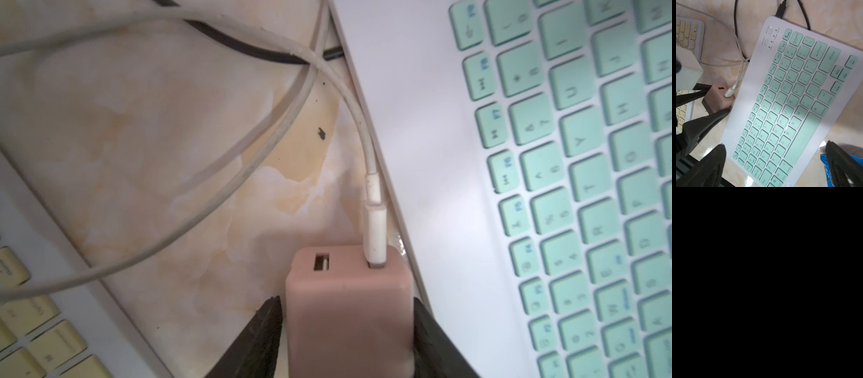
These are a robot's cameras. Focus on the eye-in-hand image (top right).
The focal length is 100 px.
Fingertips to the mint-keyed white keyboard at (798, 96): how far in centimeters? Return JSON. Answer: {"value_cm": 8.0}
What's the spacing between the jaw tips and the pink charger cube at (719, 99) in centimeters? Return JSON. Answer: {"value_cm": 13.4}
